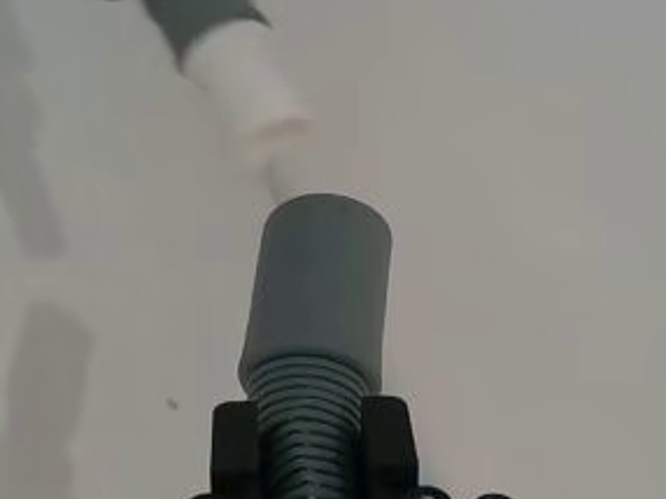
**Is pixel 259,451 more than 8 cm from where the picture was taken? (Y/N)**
Y

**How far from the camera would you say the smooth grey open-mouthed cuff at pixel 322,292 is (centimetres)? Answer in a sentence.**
It's 17.1 cm away.

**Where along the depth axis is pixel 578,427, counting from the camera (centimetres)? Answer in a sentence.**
It's 41.4 cm away.

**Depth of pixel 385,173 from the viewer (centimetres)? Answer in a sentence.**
It's about 42.9 cm away.

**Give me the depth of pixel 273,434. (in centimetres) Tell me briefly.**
16.0 cm or so.

